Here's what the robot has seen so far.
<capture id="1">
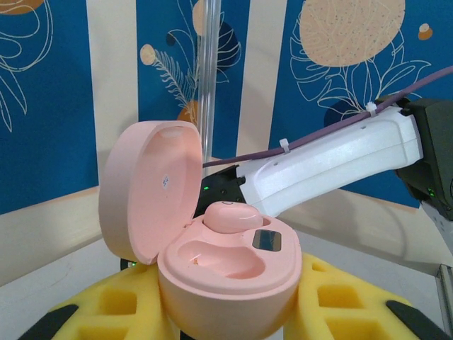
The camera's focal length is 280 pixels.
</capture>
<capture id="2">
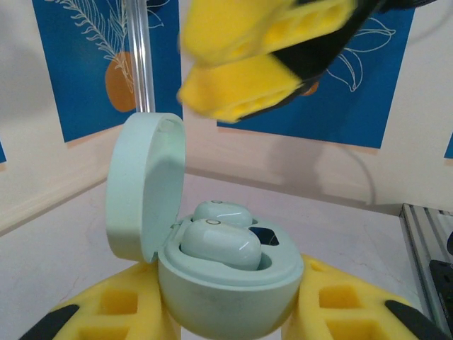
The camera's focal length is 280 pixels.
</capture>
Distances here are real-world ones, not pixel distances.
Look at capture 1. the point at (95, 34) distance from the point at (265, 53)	45.3 centimeters
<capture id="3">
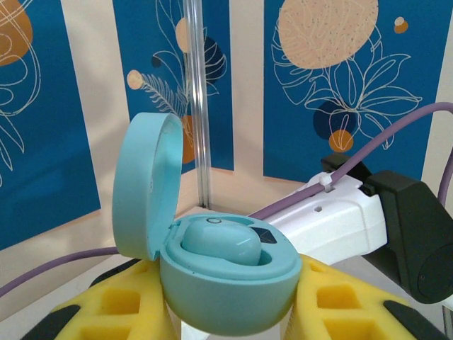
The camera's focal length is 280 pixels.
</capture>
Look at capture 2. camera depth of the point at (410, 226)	56.6 centimeters
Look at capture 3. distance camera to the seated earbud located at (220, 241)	7.0 centimeters
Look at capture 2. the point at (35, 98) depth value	55.3 centimeters
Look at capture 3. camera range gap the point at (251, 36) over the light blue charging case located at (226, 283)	73.5 centimeters
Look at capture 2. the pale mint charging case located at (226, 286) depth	5.8 centimeters
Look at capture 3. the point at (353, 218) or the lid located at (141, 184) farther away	The point at (353, 218)
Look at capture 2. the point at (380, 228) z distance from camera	56.4 centimeters
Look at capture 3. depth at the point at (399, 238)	20.5 centimeters
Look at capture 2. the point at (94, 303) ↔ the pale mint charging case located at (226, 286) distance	3.0 centimeters
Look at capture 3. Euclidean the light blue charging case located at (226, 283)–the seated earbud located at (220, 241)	1.2 centimeters
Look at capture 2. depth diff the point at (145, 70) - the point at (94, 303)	73.4 centimeters
